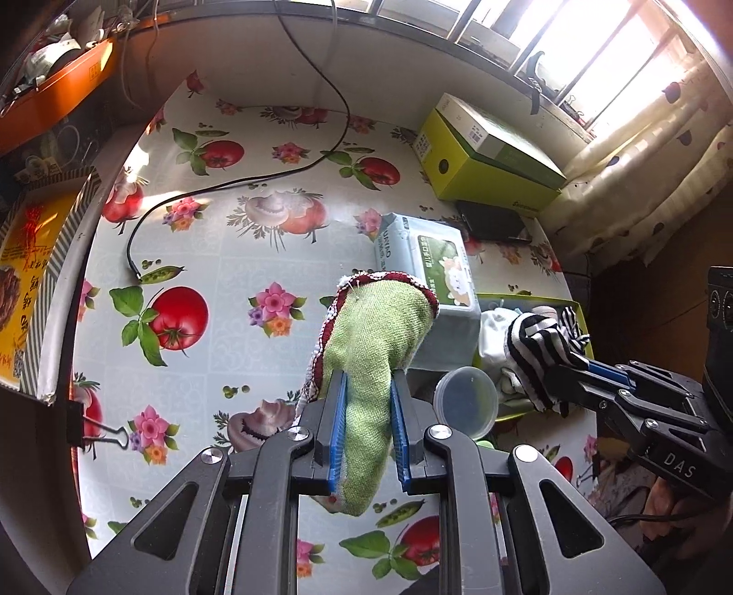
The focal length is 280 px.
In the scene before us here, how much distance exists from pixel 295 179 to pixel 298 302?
7.23 inches

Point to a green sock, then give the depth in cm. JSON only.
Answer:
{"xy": [376, 338], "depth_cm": 11.6}

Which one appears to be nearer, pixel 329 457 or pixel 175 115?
pixel 329 457

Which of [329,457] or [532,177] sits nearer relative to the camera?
[329,457]

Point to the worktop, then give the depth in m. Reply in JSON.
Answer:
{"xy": [220, 274], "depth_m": 0.269}

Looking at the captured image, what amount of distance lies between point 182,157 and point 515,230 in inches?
22.11

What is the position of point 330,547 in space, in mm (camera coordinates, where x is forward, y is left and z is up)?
(196, 33, -232)

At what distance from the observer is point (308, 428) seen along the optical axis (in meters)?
0.084

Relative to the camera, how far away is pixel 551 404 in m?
0.126

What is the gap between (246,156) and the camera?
34.3 centimetres

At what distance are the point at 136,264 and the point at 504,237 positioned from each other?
1.760 ft

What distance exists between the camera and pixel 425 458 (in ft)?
0.238

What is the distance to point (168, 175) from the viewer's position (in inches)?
11.15

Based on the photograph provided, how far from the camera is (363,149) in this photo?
420 millimetres

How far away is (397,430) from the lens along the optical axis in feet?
0.280

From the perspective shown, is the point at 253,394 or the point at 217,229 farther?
the point at 217,229

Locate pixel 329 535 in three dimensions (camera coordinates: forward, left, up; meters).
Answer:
(0.202, 0.033, -0.218)

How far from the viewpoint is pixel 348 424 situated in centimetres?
10.5

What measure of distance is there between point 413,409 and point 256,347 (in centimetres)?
20.3
